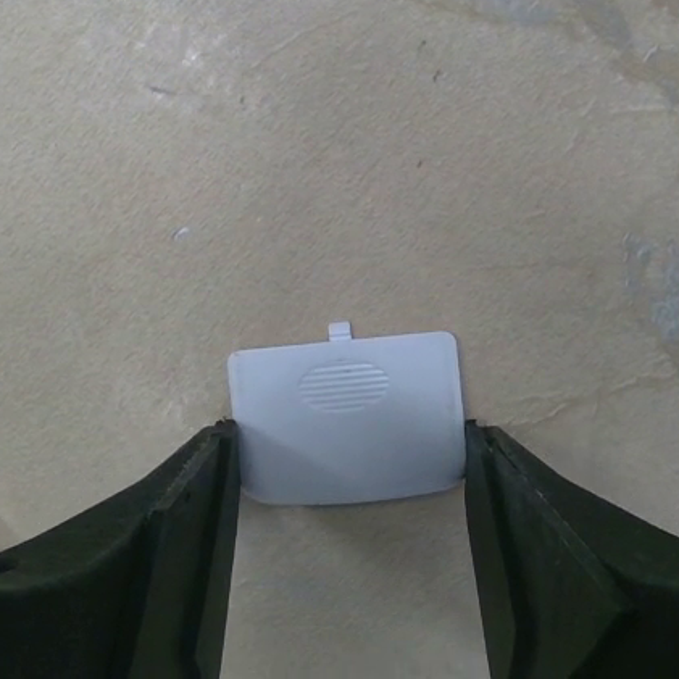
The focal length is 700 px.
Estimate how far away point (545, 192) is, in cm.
14.6
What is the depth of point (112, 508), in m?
0.093
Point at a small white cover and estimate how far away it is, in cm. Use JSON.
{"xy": [349, 420], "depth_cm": 14.9}
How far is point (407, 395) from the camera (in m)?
0.149
